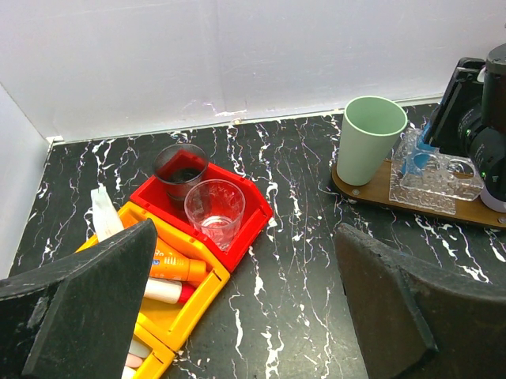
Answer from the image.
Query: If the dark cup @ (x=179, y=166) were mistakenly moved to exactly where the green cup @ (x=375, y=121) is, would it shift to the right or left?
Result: Right
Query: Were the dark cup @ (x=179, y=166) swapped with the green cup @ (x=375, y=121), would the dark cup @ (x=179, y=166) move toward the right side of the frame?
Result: Yes
